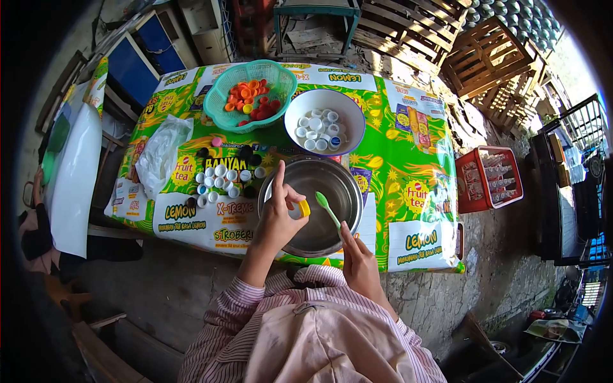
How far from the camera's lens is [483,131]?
1546 mm

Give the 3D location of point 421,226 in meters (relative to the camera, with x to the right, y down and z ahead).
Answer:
(0.296, 0.072, 0.502)

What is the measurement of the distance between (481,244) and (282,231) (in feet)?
6.60

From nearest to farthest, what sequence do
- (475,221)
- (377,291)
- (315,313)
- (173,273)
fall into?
(315,313) < (377,291) < (173,273) < (475,221)

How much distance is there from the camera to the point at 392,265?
48.3 centimetres

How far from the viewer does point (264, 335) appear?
0.580ft

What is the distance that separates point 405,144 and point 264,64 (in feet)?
1.67

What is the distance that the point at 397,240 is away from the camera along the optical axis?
491 millimetres

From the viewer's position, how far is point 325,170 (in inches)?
18.56

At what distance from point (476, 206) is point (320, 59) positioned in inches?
69.46

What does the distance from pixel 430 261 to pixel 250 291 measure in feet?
1.61

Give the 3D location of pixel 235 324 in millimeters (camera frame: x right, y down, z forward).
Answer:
(-136, 206, 262)

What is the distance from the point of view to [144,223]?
1.439ft

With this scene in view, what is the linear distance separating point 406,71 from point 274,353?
2.29 m

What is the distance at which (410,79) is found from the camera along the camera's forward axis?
155.1 centimetres

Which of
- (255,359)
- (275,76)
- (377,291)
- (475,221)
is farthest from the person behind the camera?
(475,221)

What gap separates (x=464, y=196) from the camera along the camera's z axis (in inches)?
28.72

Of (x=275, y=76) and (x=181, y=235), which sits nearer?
(x=181, y=235)

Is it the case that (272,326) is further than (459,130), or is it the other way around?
(459,130)

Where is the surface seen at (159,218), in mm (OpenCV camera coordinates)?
(-467, 52, 443)

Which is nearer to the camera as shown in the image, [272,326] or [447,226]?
[272,326]

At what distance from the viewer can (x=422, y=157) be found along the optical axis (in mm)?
546

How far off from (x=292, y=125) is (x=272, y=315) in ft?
1.49
